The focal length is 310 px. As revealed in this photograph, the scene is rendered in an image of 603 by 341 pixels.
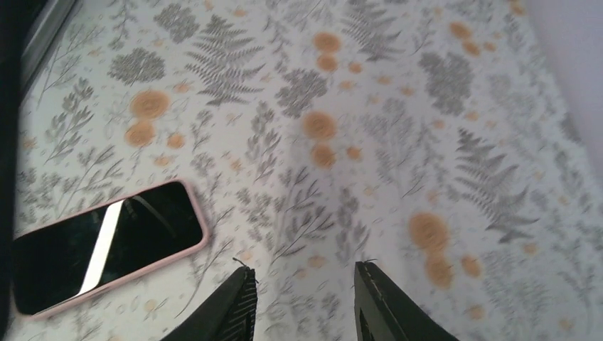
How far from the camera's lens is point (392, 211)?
336mm

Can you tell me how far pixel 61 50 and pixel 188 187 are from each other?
24.2 centimetres

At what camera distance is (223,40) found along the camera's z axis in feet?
1.326

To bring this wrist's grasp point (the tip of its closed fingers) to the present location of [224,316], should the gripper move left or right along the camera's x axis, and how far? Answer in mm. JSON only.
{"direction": "left", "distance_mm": 18}

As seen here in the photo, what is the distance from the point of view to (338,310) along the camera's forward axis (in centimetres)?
28.2

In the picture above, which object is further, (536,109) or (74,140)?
(536,109)

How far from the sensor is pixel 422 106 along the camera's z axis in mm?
412

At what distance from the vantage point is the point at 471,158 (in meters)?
0.387

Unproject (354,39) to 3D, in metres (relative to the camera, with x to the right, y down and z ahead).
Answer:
(0.076, -0.197, 0.447)

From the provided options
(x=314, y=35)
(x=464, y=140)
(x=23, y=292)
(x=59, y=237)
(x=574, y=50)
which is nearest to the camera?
(x=23, y=292)

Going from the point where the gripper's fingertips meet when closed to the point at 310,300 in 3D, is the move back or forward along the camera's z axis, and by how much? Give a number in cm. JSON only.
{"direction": "forward", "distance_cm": 18.6}

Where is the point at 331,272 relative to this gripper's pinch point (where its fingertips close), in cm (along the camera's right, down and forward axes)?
(2.6, 6.2, 20.1)

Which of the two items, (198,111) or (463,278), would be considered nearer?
(463,278)

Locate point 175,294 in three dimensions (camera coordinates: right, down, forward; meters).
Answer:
(-0.111, 0.106, 0.266)

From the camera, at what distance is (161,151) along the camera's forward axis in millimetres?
321

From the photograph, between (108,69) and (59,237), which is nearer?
(59,237)

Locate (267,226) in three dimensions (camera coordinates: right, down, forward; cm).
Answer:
(-3.5, 5.3, 30.6)

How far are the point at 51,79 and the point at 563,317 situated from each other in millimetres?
608

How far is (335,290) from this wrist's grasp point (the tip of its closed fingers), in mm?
211

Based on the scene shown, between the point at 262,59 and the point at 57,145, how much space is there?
9.76 inches

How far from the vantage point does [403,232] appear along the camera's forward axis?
12.87 inches

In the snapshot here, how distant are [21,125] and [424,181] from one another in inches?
17.22

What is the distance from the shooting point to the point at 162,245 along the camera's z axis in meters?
0.271

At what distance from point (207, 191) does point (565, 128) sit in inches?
19.88

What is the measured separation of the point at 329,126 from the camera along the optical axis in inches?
14.64

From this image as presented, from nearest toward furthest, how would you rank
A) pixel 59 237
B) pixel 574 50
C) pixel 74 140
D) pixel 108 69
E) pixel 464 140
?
pixel 59 237 < pixel 74 140 < pixel 108 69 < pixel 464 140 < pixel 574 50

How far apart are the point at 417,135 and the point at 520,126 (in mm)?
166
